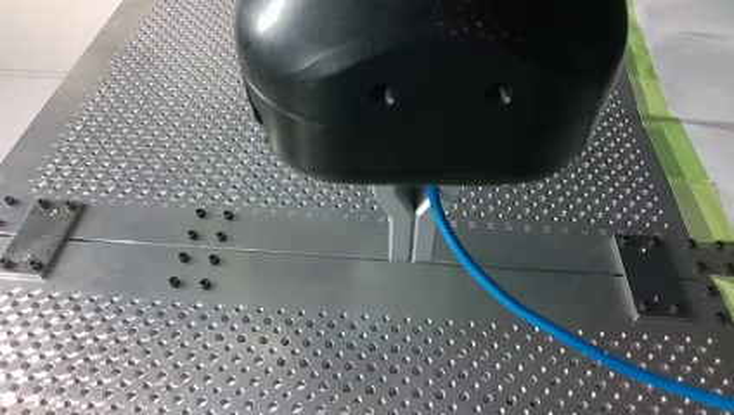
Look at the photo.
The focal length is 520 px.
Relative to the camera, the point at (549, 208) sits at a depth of 59 centimeters.
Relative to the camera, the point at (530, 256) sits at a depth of 55 centimeters.
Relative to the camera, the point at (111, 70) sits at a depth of 75 centimeters.
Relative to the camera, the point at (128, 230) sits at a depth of 56 centimeters.
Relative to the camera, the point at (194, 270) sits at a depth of 53 centimeters.
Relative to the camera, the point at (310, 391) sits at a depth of 45 centimeters.
